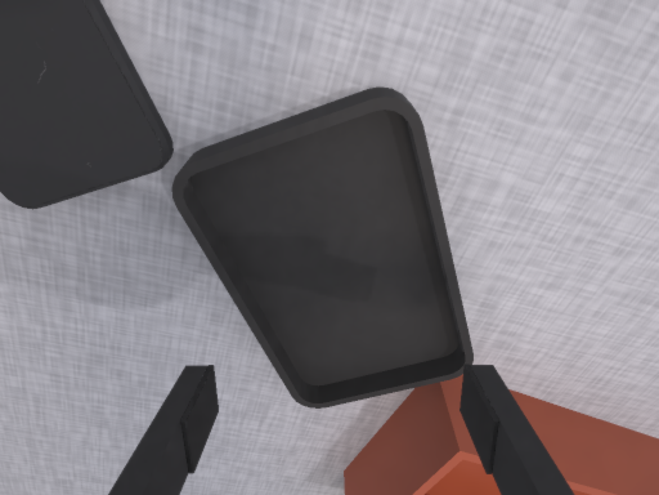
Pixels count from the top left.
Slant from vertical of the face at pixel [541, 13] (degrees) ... 90
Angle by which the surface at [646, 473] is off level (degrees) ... 90
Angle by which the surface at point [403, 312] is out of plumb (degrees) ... 90
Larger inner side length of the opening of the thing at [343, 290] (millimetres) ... 134
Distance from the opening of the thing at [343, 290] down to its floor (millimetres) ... 11
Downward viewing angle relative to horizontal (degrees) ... 57
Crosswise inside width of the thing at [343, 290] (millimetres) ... 85
